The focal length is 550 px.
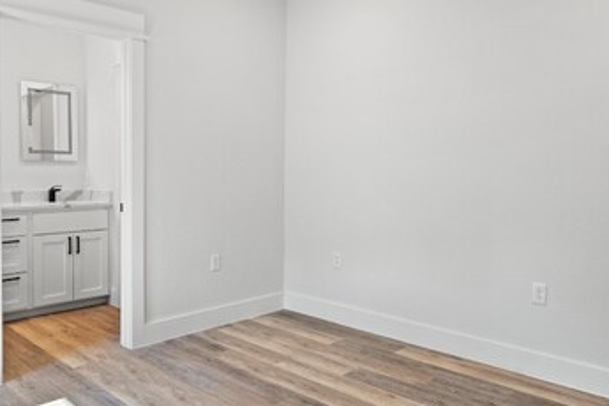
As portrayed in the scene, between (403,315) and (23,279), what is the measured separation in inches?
109

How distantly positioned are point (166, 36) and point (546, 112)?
93.5 inches

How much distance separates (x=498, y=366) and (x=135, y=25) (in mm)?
2989

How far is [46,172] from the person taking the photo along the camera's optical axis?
15.7ft

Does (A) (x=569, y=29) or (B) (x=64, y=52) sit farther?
(B) (x=64, y=52)

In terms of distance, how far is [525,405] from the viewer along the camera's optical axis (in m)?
2.78

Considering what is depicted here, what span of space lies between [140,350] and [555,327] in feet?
7.95

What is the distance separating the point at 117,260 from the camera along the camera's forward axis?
4.51 meters

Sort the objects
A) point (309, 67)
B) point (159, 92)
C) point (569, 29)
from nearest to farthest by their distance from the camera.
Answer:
point (569, 29) → point (159, 92) → point (309, 67)

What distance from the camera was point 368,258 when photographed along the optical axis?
392cm

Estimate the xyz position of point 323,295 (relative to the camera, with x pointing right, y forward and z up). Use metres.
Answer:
(0.14, 4.24, -0.70)

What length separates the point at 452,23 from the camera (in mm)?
3359

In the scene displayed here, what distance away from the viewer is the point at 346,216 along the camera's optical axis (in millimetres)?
4038

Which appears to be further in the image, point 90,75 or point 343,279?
point 90,75

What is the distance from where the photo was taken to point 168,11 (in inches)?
139

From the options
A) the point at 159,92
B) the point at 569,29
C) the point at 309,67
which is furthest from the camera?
the point at 309,67

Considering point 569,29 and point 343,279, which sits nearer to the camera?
point 569,29

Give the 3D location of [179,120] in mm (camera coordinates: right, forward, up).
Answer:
(-852, 3670, 562)

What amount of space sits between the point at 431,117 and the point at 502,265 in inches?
39.4

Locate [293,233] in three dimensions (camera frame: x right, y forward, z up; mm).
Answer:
(-88, 4422, -239)

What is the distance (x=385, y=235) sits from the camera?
12.5ft

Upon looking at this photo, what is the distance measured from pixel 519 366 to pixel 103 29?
3.10 m

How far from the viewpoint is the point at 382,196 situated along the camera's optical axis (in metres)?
3.80
